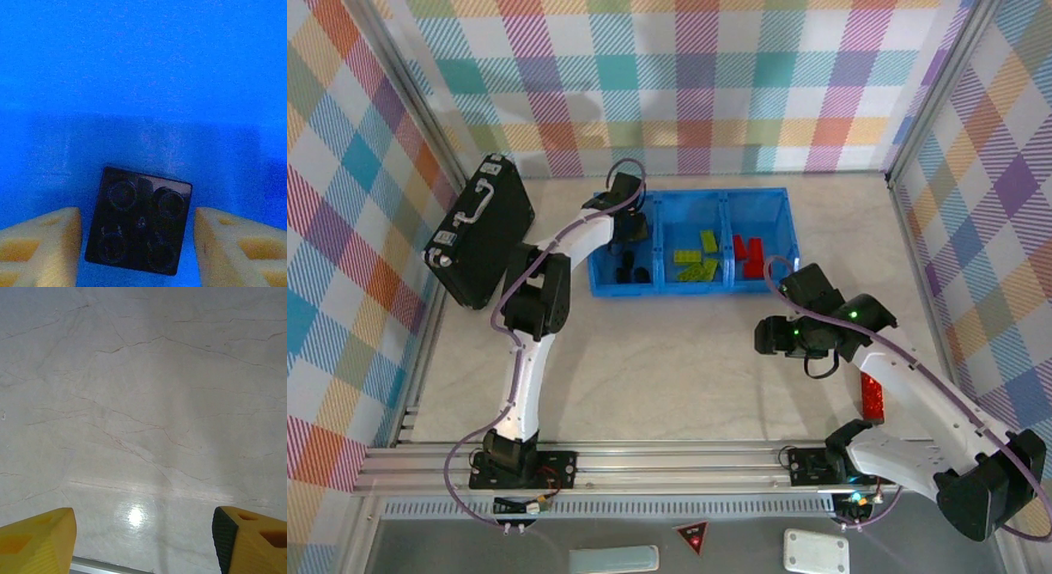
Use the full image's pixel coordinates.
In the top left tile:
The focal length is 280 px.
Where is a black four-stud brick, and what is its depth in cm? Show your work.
Pixel: (139, 218)
Endpoints: (129, 269), (148, 175)
Size in pixels = √((148 − 129)² + (269 − 175)²) = 96 px
Physical size ≈ 3.2 cm
Depth = focal length × physical size ÷ size in pixels = 280 × 3.2 ÷ 96 = 9.3 cm
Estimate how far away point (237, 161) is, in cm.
11.7
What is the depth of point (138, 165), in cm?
11.3
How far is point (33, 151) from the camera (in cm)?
10.9
